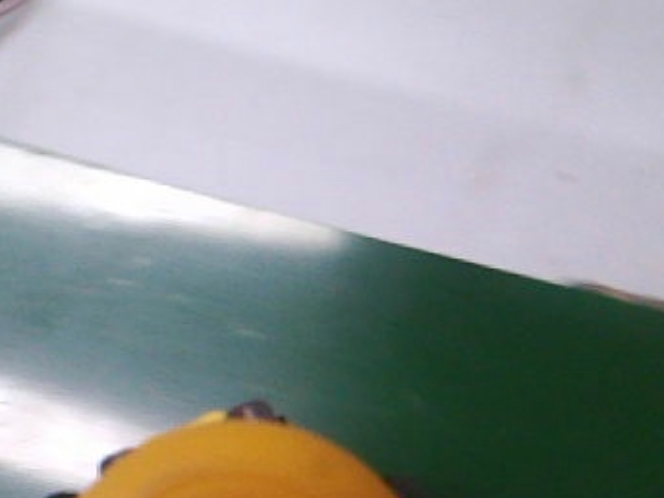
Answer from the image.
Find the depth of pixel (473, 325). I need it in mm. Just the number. 233
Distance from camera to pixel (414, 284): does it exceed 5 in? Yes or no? yes
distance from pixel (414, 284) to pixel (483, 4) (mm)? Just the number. 139
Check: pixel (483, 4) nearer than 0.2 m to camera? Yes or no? no
